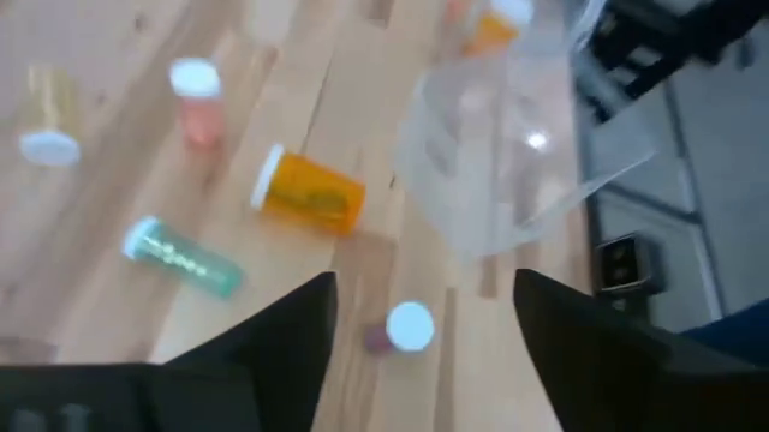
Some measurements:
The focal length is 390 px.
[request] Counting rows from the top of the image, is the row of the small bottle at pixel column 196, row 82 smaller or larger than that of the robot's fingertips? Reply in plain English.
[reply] The row number is smaller for the small bottle at pixel column 196, row 82.
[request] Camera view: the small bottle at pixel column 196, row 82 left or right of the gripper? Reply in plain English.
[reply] That's left.
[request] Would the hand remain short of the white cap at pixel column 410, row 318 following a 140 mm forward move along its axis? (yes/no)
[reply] no
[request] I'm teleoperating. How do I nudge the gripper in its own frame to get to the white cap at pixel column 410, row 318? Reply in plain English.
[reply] You'd move 2 mm to the right, 69 mm down and 86 mm forward.
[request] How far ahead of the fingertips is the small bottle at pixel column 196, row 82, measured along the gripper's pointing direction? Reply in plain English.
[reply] About 145 mm along the axis.
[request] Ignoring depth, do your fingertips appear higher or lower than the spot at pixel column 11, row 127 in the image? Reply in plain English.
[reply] In the image, the fingertips appear lower than the spot at pixel column 11, row 127.
